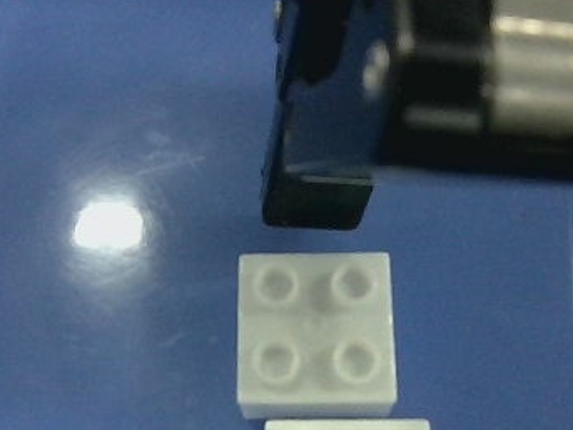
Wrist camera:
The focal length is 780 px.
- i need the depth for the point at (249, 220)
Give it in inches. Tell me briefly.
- Seen from the camera, the point at (249, 220) lies at a depth of 7.4 in.
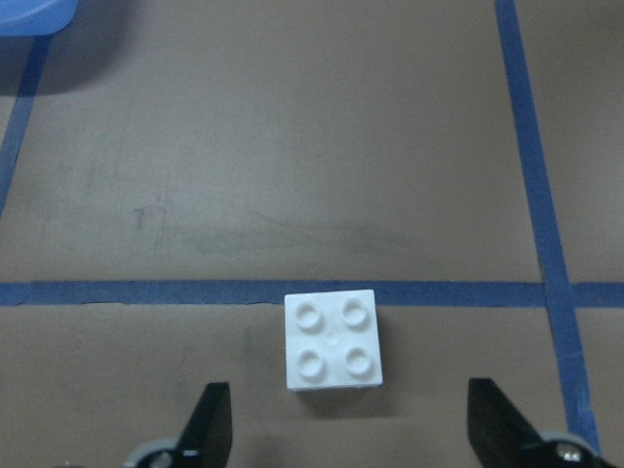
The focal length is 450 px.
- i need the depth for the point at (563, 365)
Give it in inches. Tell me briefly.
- Seen from the camera, the point at (563, 365) lies at a depth of 6.5 in.
